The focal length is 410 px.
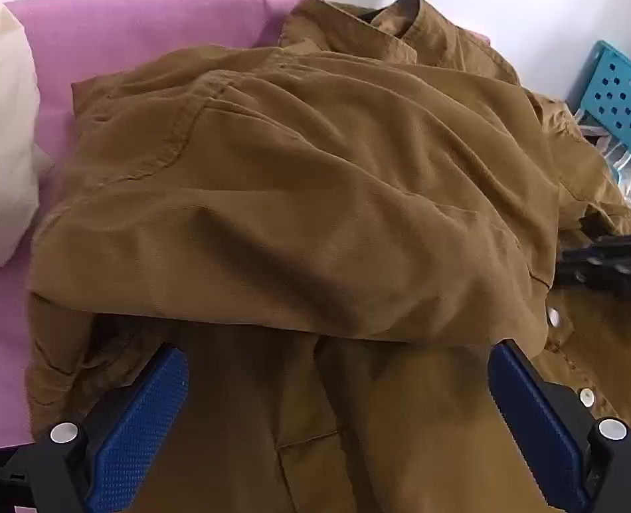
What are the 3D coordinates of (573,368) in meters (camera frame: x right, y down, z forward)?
(0.165, 0.075, 0.221)

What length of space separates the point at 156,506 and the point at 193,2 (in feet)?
1.244

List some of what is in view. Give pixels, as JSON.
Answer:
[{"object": "brown jacket", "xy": [311, 205]}]

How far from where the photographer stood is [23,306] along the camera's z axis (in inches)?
6.69

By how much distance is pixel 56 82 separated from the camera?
0.959 ft

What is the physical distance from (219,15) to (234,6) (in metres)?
0.017

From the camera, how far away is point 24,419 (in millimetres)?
138

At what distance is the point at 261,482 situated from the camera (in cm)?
14.1

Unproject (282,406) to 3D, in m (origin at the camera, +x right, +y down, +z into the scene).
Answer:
(-0.014, 0.061, 0.159)

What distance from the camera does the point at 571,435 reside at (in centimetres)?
6.5

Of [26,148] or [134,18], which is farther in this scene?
[134,18]

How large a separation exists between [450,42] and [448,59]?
0.019m

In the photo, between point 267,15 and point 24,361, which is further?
point 267,15

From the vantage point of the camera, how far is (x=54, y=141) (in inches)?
9.35

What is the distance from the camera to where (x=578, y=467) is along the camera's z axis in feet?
0.194

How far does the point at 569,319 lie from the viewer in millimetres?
241

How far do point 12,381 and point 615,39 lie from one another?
1.116 meters

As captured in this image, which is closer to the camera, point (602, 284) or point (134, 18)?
point (602, 284)
